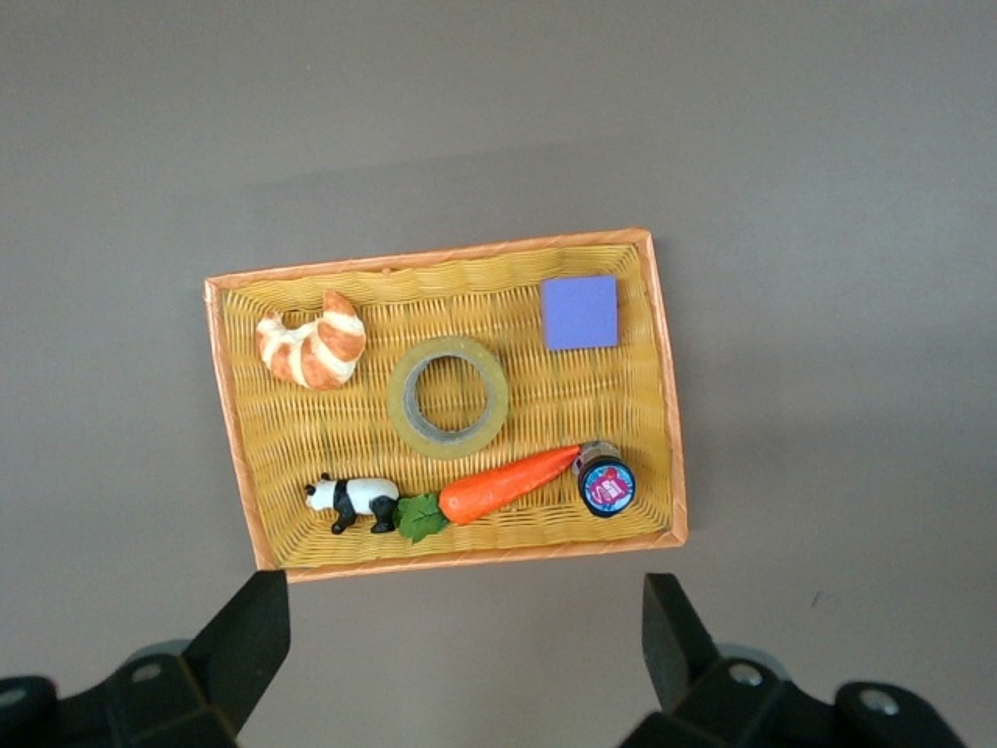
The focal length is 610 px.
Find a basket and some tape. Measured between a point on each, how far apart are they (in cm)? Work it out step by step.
Basket: pixel (292, 435), depth ≈ 60.1 cm
Tape: pixel (441, 444), depth ≈ 55.6 cm
Gap in the image plane ≈ 15.4 cm
Depth gap = 60.1 - 55.6 = 4.5 cm
Straight-line distance = √(gap in the image plane² + depth gap²) = √(15.4² + 4.5²) = 16.0 cm
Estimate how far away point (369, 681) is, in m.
0.634
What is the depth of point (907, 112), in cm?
56.8
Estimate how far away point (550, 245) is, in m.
0.527
